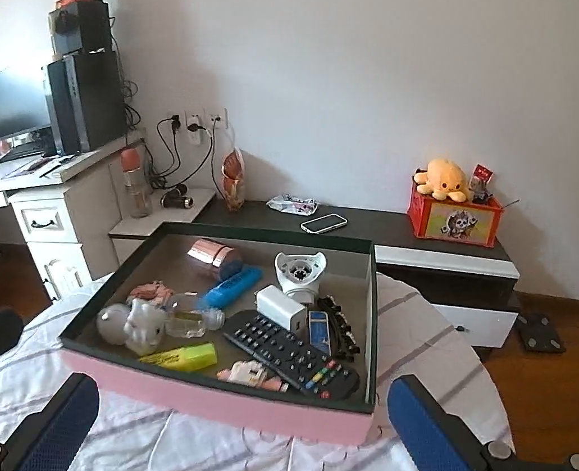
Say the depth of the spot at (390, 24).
about 1.05 metres

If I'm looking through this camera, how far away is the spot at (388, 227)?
about 1.24 metres

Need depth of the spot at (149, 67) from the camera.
about 1.21 metres

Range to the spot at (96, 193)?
about 1.06 metres

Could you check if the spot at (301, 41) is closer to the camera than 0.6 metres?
no

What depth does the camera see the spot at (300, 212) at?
about 1.31 metres

